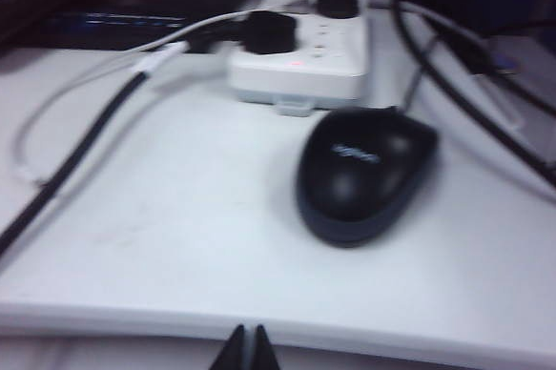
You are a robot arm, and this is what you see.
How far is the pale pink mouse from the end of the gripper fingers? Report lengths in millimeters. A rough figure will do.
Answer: The camera can't see the pale pink mouse from here.
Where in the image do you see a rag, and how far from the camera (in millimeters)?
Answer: I can't find the rag in this picture.
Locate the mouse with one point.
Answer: (366, 174)
